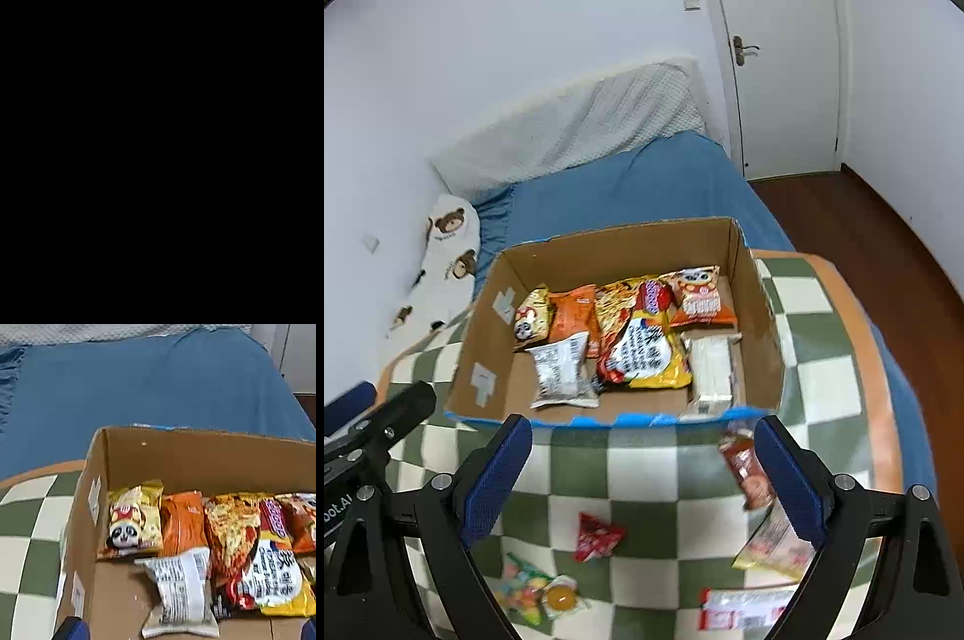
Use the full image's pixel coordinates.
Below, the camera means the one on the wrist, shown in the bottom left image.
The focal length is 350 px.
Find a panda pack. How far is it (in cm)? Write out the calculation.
Position in the image: (135, 523)
Endpoints: (110, 519), (160, 519)
Size in pixels = 160 - 110 = 50 px
Actual size ≈ 5.7 cm
Depth = focal length · actual size / size in pixels = 350 · 5.7 / 50 = 39.9 cm
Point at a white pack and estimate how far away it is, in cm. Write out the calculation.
Position in the image: (184, 593)
Endpoints: (178, 555), (180, 633)
Size in pixels = √((180 - 178)² + (633 - 555)²) = 78 px
Actual size ≈ 8.2 cm
Depth = focal length · actual size / size in pixels = 350 · 8.2 / 78 = 36.8 cm
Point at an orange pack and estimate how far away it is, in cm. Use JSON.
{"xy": [184, 519], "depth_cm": 40.3}
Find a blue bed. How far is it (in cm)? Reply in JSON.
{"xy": [135, 386], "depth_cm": 121.2}
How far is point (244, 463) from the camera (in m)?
0.428
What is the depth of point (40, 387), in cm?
119.1
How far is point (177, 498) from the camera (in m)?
0.444
